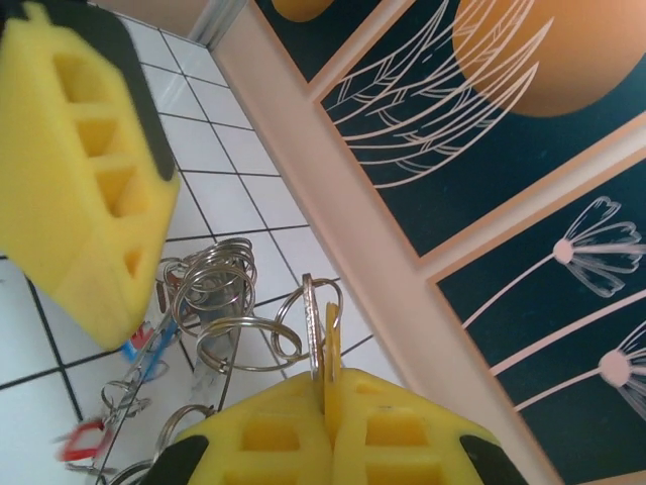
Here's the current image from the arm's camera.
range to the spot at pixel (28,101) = 3.0 in.
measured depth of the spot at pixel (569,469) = 20.1 in.
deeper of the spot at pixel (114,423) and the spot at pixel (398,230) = The spot at pixel (398,230).
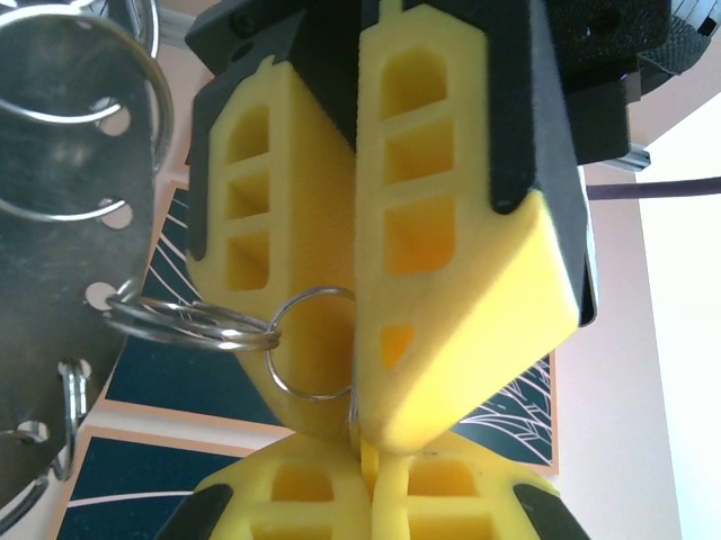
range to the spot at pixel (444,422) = 2.6 in.
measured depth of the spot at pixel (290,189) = 2.8 in.
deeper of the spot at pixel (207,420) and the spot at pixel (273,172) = The spot at pixel (207,420).
